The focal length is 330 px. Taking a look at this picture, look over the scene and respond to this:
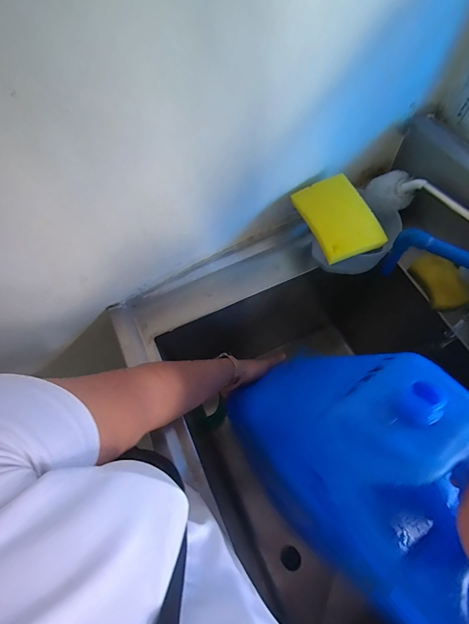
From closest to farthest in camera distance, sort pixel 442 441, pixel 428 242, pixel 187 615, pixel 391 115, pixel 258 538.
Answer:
pixel 187 615 < pixel 442 441 < pixel 428 242 < pixel 391 115 < pixel 258 538

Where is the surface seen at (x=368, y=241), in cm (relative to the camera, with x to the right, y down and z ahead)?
(20.9, -11.0, 51.4)

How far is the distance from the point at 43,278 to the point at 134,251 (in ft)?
0.43

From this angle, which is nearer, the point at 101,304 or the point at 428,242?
the point at 428,242

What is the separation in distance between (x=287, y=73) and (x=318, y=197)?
201 mm

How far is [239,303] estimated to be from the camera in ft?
1.98

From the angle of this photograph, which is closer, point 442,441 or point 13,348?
point 442,441

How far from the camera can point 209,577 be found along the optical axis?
26.5cm

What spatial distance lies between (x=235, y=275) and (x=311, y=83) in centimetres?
31.1

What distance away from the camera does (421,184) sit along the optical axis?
555 mm

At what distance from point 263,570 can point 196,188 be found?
803 millimetres

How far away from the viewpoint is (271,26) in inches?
13.79

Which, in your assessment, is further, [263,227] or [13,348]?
[263,227]

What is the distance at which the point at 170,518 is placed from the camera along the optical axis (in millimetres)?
234

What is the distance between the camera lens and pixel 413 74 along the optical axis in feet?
1.67

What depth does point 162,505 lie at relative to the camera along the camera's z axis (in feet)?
0.77

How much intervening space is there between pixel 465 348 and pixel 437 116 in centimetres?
42.2

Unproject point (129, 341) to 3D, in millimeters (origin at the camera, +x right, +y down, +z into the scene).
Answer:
(-179, 49, 565)

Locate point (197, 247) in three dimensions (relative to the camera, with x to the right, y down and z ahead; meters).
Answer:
(-0.066, -0.115, 0.583)

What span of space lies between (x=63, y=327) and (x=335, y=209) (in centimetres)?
49.1

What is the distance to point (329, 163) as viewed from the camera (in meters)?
0.58

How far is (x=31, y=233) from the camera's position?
38.8 cm

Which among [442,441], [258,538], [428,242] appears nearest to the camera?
[442,441]
